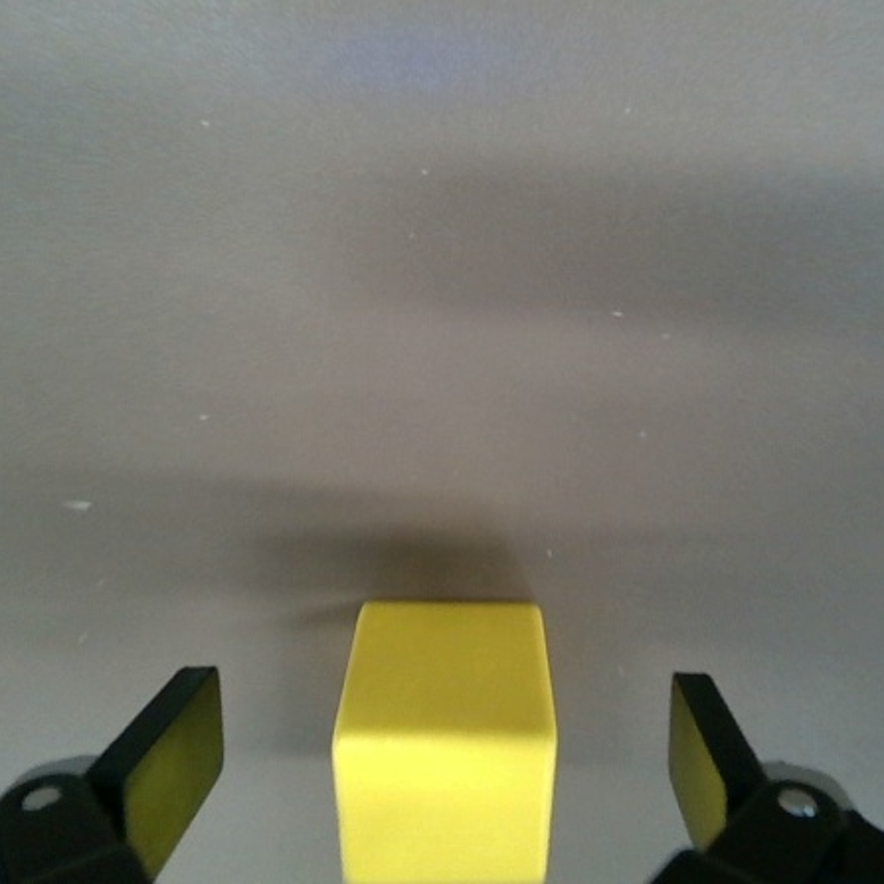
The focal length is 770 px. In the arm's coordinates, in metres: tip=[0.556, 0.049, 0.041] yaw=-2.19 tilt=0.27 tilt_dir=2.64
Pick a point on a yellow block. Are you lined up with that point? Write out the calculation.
Yellow block: at (445, 744)
Where the gripper would land: (455, 570)
Offset right in the image ≈ -0.002 m
Offset up in the image ≈ -0.013 m
Image right, in the arm's axes = (cos(yaw), sin(yaw)) = (cos(-2.19), sin(-2.19)) = (-0.580, -0.814)
Image up, in the arm's axes = (-sin(yaw), cos(yaw)) = (0.814, -0.580)
Move = offset right × image right + offset up × image up = -0.002 × (-0.580, -0.814) + (-0.013) × (0.814, -0.580) = (-0.009, 0.009) m
Goal = tip + move = (0.556, 0.049) + (-0.009, 0.009) = (0.547, 0.058) m
Distance to move = √((-0.009)² + 0.009²) = 0.013 m
Lined up (within 0.02 m)? 0.013 < 0.02, so yes
